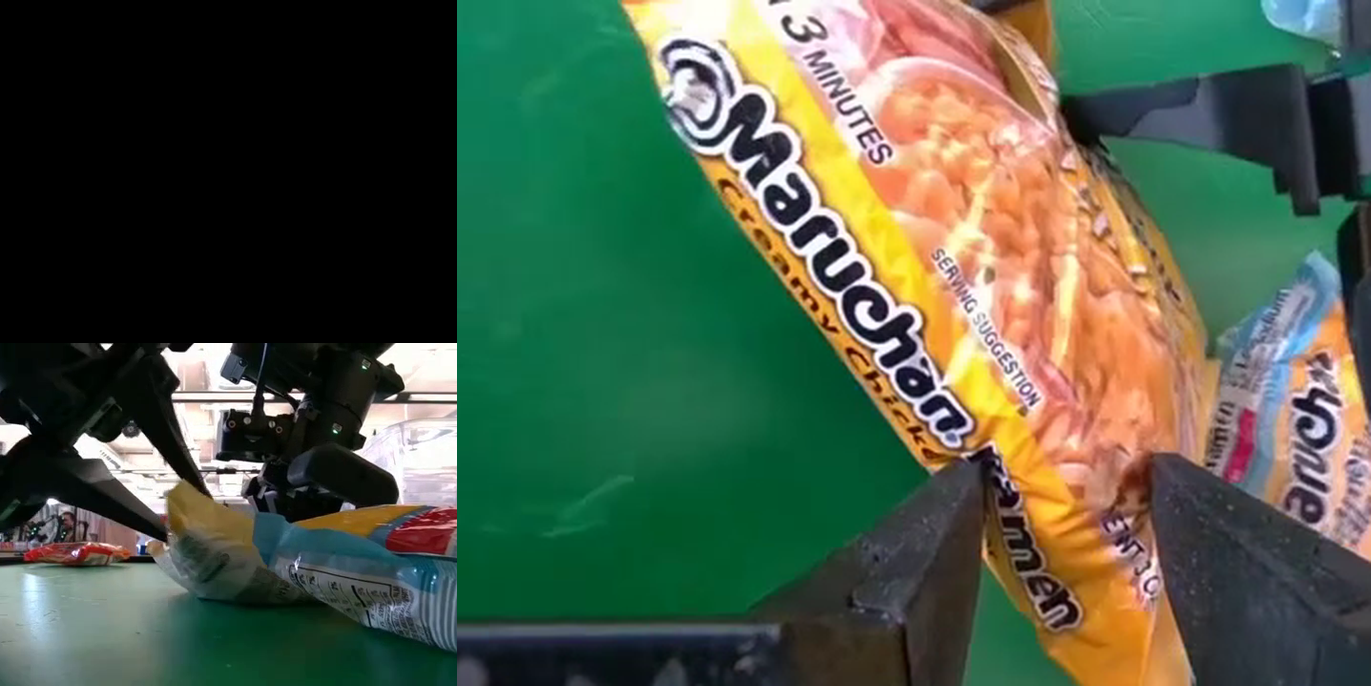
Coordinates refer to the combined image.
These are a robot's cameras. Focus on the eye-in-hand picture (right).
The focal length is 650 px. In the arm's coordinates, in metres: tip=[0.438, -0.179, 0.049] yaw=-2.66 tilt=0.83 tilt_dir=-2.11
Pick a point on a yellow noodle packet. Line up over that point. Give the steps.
Yellow noodle packet: pixel (965, 302)
Where the gripper would land: (1068, 482)
Error right in the image ≈ -0.021 m
Error up in the image ≈ 0.028 m
Image right, in the arm's axes = (cos(yaw), sin(yaw)) = (cos(-2.66), sin(-2.66)) = (-0.886, -0.463)
Image up, in the arm's axes = (-sin(yaw), cos(yaw)) = (0.463, -0.886)
Move = error right × image right + error up × image up = -0.021 × (-0.886, -0.463) + 0.028 × (0.463, -0.886) = (0.032, -0.015) m
Goal = tip + move = (0.438, -0.179) + (0.032, -0.015) = (0.470, -0.194) m
Length of the move = √(0.032² + (-0.015)²) = 0.035 m
Lined up already (within 0.02 m)? 0.035 ≥ 0.02, so no
